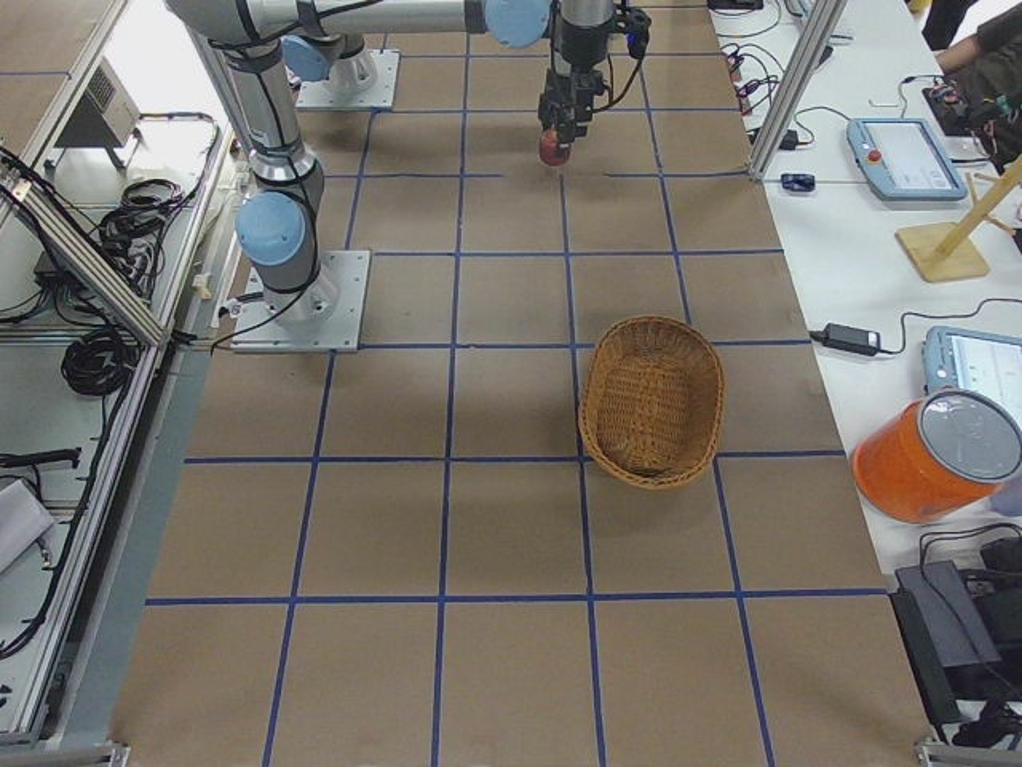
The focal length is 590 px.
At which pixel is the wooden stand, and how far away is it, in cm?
(947, 251), 136.3 cm
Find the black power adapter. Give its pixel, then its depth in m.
(839, 337), 1.254 m
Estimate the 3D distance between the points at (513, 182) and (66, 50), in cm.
132.6
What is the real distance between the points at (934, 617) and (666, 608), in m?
0.42
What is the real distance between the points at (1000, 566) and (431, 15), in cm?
117.6
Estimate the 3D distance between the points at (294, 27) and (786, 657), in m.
1.10
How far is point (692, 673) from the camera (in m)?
0.89
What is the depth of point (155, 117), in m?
2.49
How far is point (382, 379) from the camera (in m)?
1.15
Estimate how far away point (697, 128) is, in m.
1.50
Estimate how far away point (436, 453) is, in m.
1.07
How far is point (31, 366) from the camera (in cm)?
192.1
